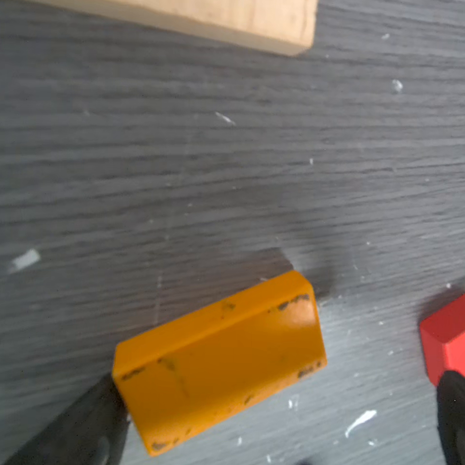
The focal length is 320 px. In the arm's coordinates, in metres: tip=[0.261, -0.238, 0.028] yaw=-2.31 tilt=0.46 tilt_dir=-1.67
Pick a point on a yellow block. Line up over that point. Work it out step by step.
Yellow block: pixel (214, 361)
Going straight down, the gripper lands at: (273, 396)
Gap right in the picture ≈ -0.016 m
Gap up in the picture ≈ 0.013 m
Picture right, in the arm's axes = (cos(yaw), sin(yaw)) = (cos(-2.31), sin(-2.31)) = (-0.674, -0.739)
Picture up, in the arm's axes = (-sin(yaw), cos(yaw)) = (0.739, -0.674)
Move = gap right × picture right + gap up × picture up = -0.016 × (-0.674, -0.739) + 0.013 × (0.739, -0.674) = (0.020, 0.003) m
Target = tip + move = (0.261, -0.238) + (0.020, 0.003) = (0.281, -0.235) m
Distance to move = √(0.020² + 0.003²) = 0.02022 m
Lined up before moving (within 0.02 m)? 0.02022 ≥ 0.02, so no
